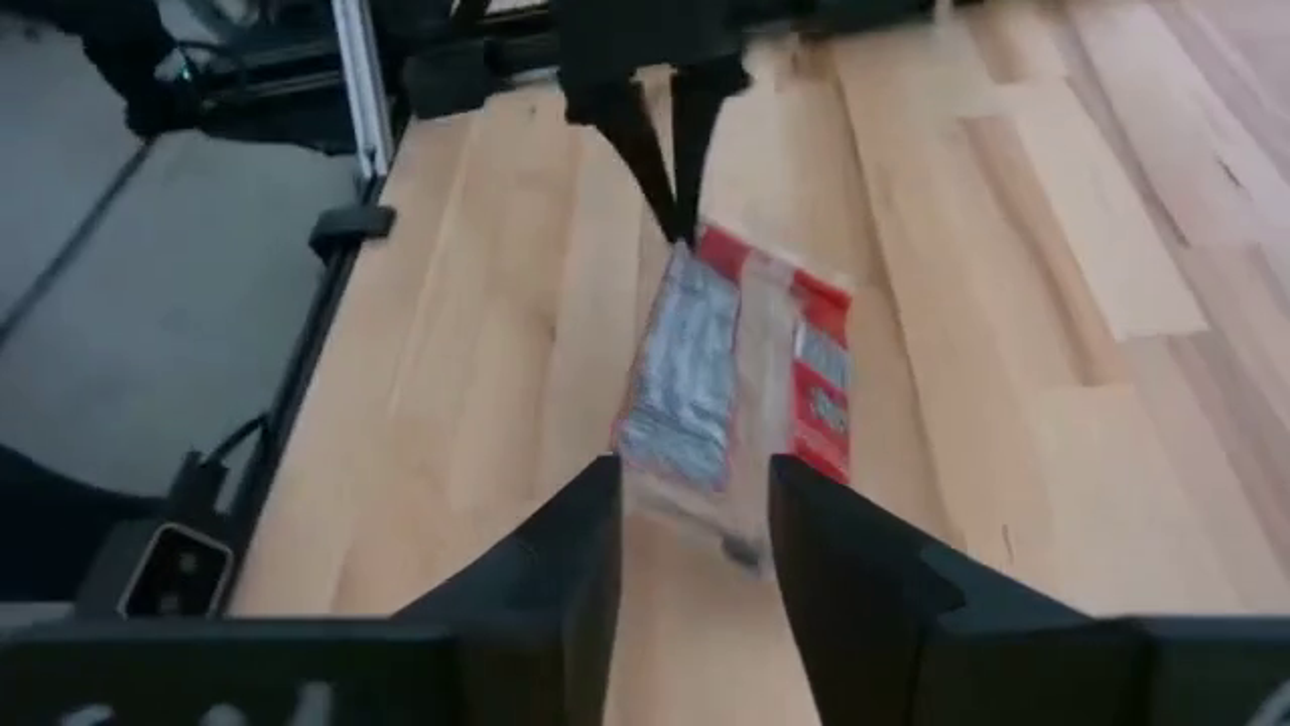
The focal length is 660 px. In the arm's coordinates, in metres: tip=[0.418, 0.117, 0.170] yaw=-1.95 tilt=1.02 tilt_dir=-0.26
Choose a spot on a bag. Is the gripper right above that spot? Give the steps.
Bag: pixel (730, 384)
Going straight down, the gripper lands at: (759, 696)
Error right in the picture ≈ 0.002 m
Error up in the picture ≈ 0.102 m
Picture right, in the arm's axes = (cos(yaw), sin(yaw)) = (cos(-1.95), sin(-1.95)) = (-0.370, -0.929)
Picture up, in the arm's axes = (-sin(yaw), cos(yaw)) = (0.929, -0.370)
Move = error right × picture right + error up × picture up = 0.002 × (-0.370, -0.929) + 0.102 × (0.929, -0.370) = (0.094, -0.040) m
Goal = tip + move = (0.418, 0.117) + (0.094, -0.040) = (0.512, 0.077) m
Length of the move = √(0.094² + (-0.040)²) = 0.102 m
Lined up (within 0.02 m)? 0.102 ≥ 0.02, so no
